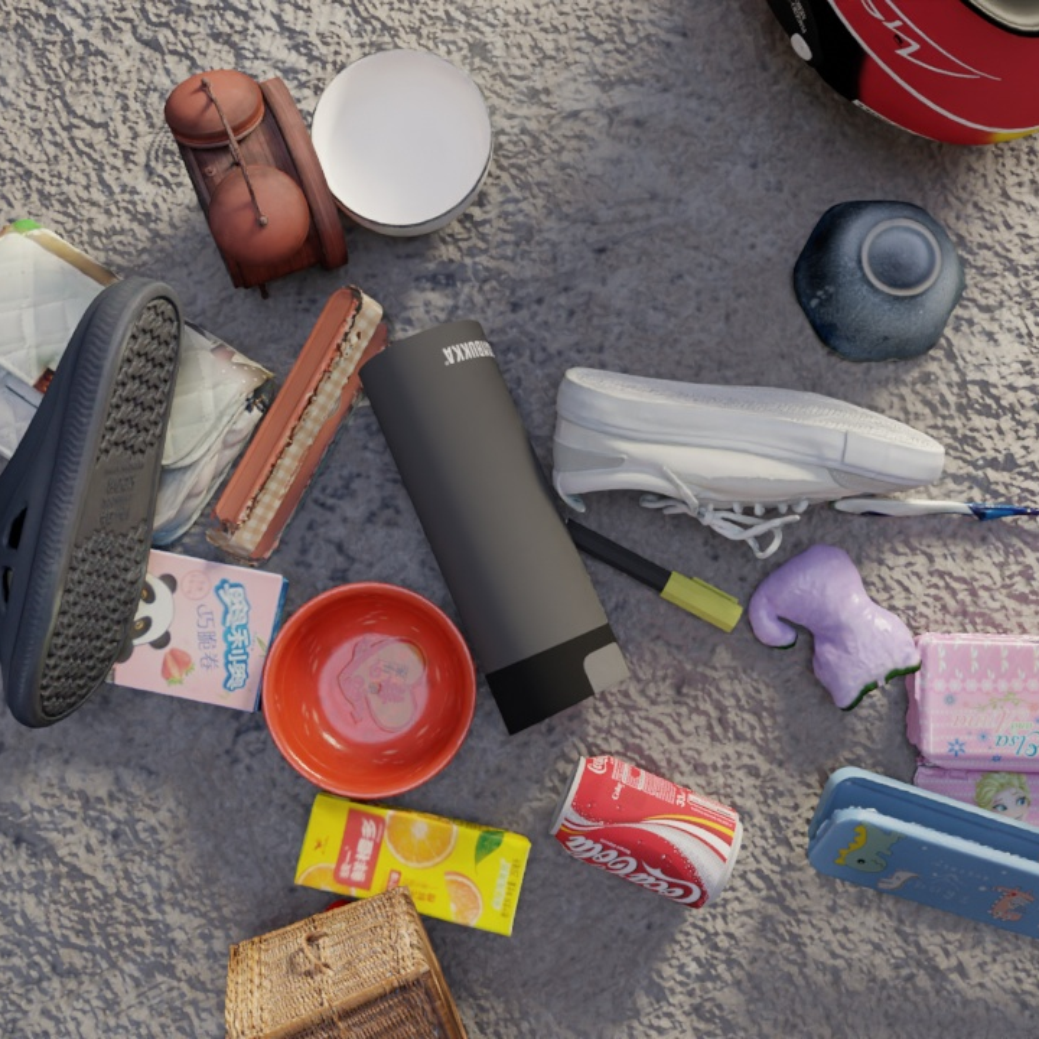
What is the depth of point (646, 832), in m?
0.767
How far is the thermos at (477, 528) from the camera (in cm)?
80.7
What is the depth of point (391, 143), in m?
0.807
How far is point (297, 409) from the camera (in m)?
0.814
